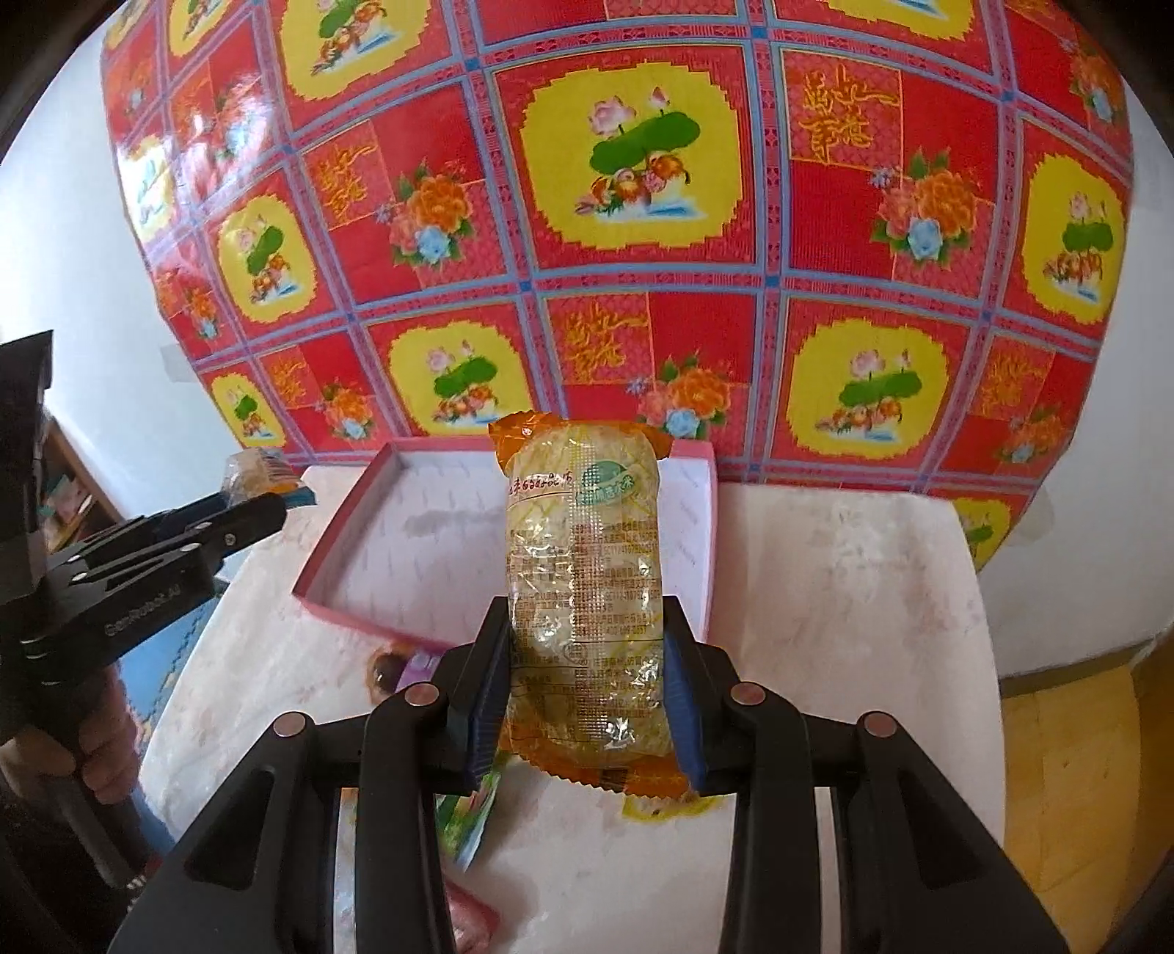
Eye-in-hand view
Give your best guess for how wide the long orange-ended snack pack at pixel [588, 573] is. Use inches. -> Approximately 1.4 inches.
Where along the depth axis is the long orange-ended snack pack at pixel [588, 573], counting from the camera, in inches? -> Approximately 4.2 inches.
